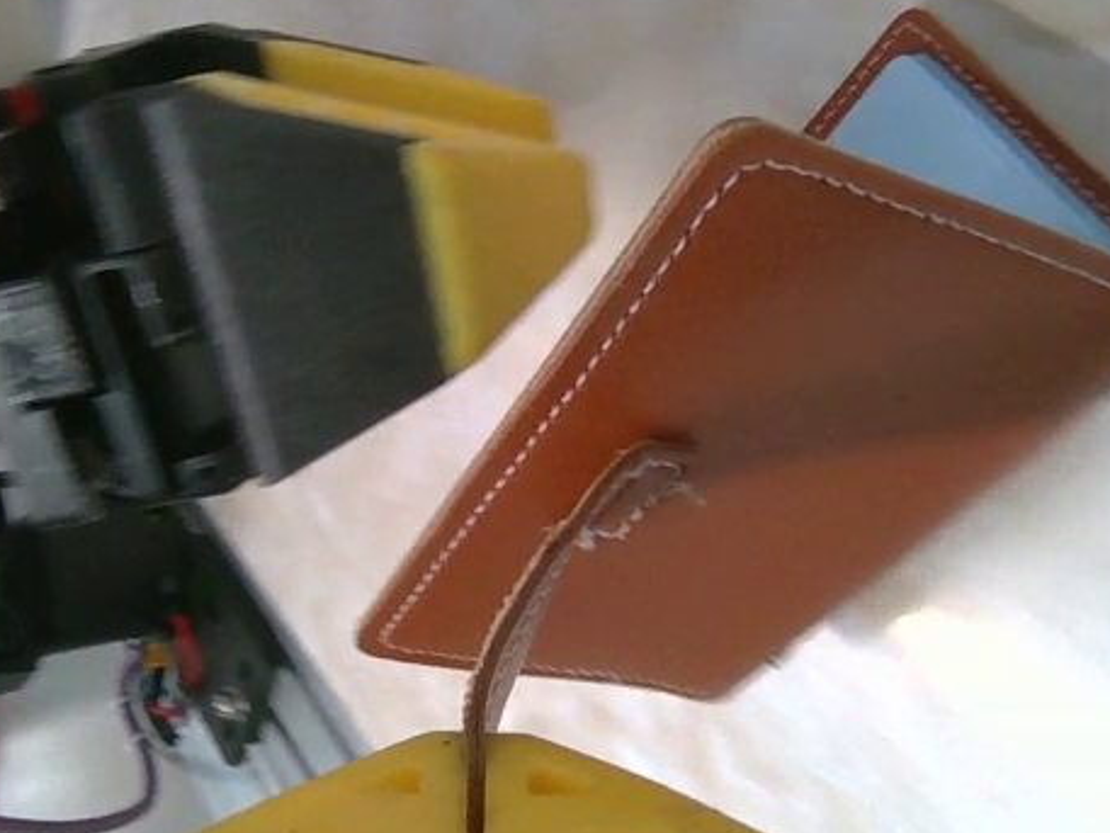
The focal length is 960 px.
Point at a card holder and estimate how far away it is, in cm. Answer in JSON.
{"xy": [853, 324], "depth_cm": 11.5}
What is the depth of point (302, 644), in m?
0.367
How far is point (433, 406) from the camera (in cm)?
29.3
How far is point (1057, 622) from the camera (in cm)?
16.1
